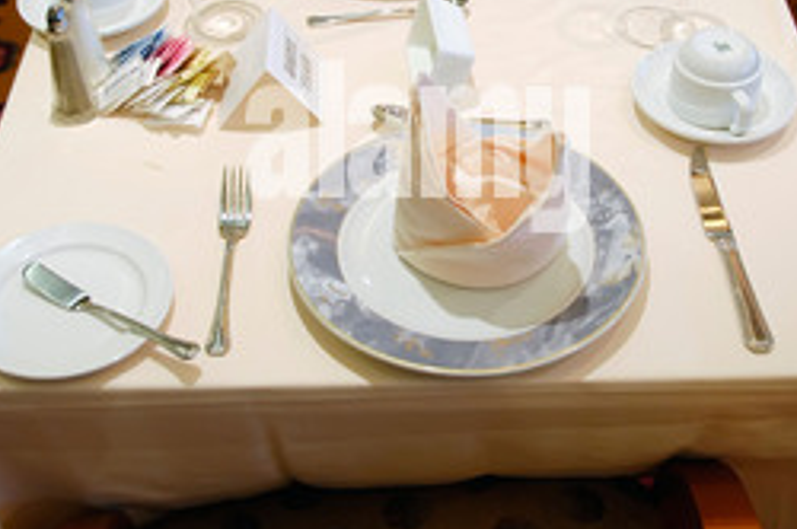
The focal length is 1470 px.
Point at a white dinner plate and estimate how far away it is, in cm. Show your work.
Pixel: (451, 313)
Edges: (291, 262), (636, 291)
Apparent size = sqrt((636 - 291)^2 + (291 - 262)^2) = 346 px
Physical size ≈ 28.7 cm
Distance from the camera = focal length * physical size / apparent size = 1470 * 28.7 / 346 = 121.9 cm
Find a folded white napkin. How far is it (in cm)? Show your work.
Pixel: (476, 195)
Edges: (412, 94), (533, 272)
Apparent size = sqrt((533 - 412)^2 + (272 - 94)^2) = 215 px
Physical size ≈ 18.0 cm
Distance from the camera = focal length * physical size / apparent size = 1470 * 18.0 / 215 = 123.1 cm
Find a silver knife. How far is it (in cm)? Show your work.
Pixel: (731, 250)
Edges: (693, 151), (763, 352)
Apparent size = sqrt((763 - 693)^2 + (352 - 151)^2) = 213 px
Physical size ≈ 18.7 cm
Distance from the camera = focal length * physical size / apparent size = 1470 * 18.7 / 213 = 129.1 cm
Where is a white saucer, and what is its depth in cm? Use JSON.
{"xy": [58, 329], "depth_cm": 122.7}
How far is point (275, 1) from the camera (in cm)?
158.0
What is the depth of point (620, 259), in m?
1.238
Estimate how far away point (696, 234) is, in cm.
130.1
